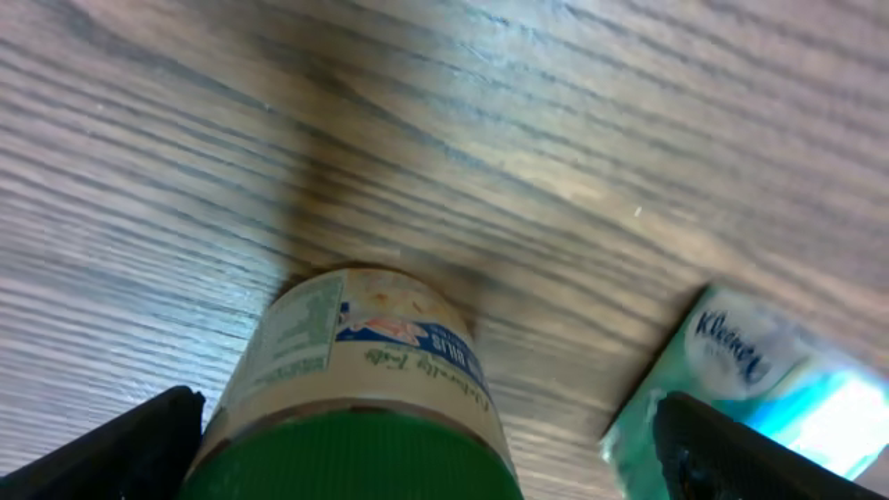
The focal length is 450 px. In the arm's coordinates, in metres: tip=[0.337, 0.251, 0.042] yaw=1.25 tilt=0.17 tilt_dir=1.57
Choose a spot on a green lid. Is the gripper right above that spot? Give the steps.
Green lid: pixel (356, 459)
Spot straight below the gripper: (417, 307)
Offset right in the image ≈ -0.016 m
Offset up in the image ≈ 0.013 m (as if seen from straight overhead; perspective puts the point's pixel below the landing spot)
Image right, in the arm's axes = (cos(yaw), sin(yaw)) = (cos(1.25), sin(1.25)) = (0.315, 0.949)
Image up, in the arm's axes = (-sin(yaw), cos(yaw)) = (-0.949, 0.315)
Move = offset right × image right + offset up × image up = -0.016 × (0.315, 0.949) + 0.013 × (-0.949, 0.315) = (-0.017, -0.011) m
New position = tip + move = (0.337, 0.251) + (-0.017, -0.011) = (0.320, 0.240) m
Length of the move = √((-0.017)² + (-0.011)²) = 0.02025 m
Lined up (within 0.02 m)? 0.02025 ≥ 0.02, so no
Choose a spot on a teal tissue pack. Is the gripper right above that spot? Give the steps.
Teal tissue pack: pixel (750, 375)
Spot straight below the gripper: (417, 307)
Offset right in the image ≈ 0.086 m
Offset up in the image ≈ -0.007 m
Image right, in the arm's axes = (cos(yaw), sin(yaw)) = (cos(1.25), sin(1.25)) = (0.315, 0.949)
Image up, in the arm's axes = (-sin(yaw), cos(yaw)) = (-0.949, 0.315)
Move = offset right × image right + offset up × image up = 0.086 × (0.315, 0.949) + (-0.007) × (-0.949, 0.315) = (0.034, 0.079) m
New position = tip + move = (0.337, 0.251) + (0.034, 0.079) = (0.371, 0.330) m
Length of the move = √(0.034² + 0.079²) = 0.086 m
Lined up (within 0.02 m)? 0.086 ≥ 0.02, so no
